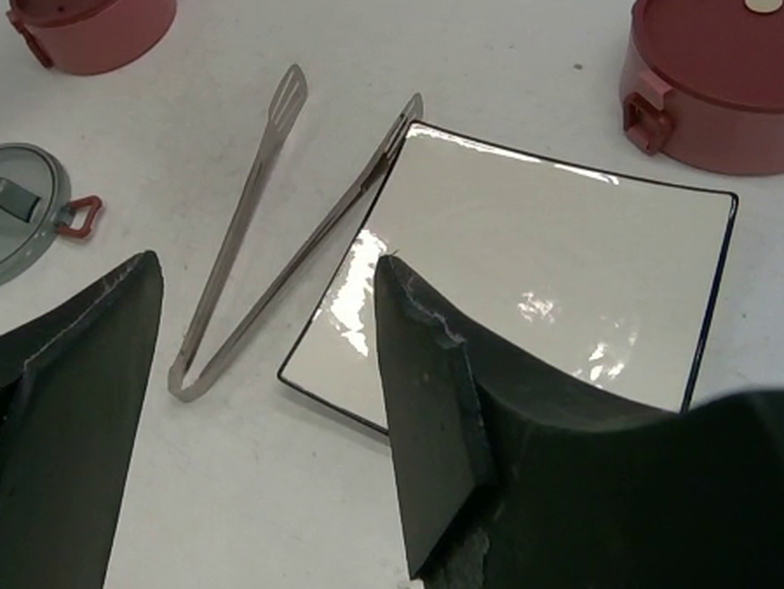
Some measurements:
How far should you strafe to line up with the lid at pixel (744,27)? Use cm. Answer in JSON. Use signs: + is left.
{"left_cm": -29.1}
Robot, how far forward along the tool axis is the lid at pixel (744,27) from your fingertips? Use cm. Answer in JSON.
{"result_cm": 27.5}
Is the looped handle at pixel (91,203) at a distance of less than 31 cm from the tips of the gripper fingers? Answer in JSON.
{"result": false}
